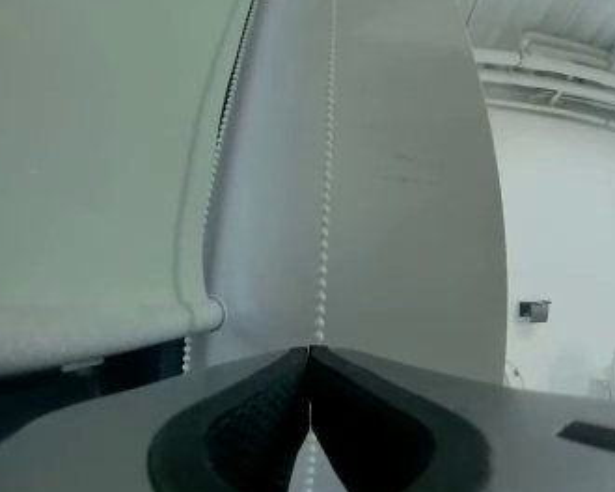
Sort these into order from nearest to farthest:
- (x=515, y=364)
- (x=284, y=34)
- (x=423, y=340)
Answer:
(x=423, y=340) → (x=284, y=34) → (x=515, y=364)

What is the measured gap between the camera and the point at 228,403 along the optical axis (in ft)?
0.229

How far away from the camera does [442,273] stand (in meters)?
0.180

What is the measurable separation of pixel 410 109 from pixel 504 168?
6.408 ft

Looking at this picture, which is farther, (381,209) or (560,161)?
(560,161)

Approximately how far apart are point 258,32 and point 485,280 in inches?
11.79

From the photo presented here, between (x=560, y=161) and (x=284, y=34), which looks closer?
(x=284, y=34)

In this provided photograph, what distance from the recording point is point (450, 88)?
19.8cm

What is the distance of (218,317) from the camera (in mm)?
194

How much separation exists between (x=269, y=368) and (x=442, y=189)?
16.7cm

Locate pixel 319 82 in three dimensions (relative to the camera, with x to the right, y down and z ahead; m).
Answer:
(0.011, -0.138, 0.214)

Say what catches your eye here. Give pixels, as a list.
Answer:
- bead chain (328, 122)

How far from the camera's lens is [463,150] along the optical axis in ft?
0.623

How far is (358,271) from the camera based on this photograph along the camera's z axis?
0.620 ft

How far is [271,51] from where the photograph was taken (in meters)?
0.227

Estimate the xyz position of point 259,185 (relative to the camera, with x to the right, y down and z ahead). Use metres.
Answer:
(-0.036, -0.046, 0.207)

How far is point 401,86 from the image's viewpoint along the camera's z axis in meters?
0.205

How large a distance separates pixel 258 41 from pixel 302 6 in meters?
0.066
